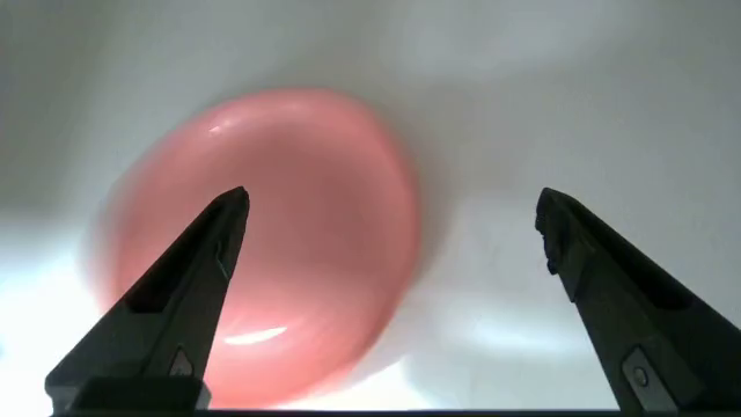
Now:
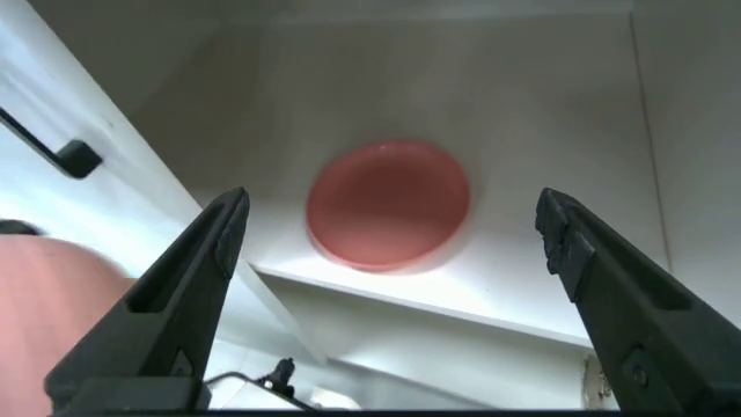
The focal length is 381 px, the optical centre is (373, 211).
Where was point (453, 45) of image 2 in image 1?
out of view
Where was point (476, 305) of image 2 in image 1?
out of view
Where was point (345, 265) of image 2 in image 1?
hidden
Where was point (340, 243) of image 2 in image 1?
hidden
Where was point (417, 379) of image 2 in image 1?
out of view
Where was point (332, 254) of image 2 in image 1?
hidden
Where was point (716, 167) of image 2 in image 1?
out of view
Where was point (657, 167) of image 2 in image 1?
out of view
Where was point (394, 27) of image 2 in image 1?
out of view
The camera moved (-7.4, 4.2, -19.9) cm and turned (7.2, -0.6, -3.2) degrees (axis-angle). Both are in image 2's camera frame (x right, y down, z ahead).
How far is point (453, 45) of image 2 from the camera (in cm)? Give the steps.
In image 1: out of view, so can't triangulate
Depth by eye ~ 49.3 cm
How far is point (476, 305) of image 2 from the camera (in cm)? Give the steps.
In image 1: out of view, so can't triangulate
Depth by eye ~ 30.7 cm
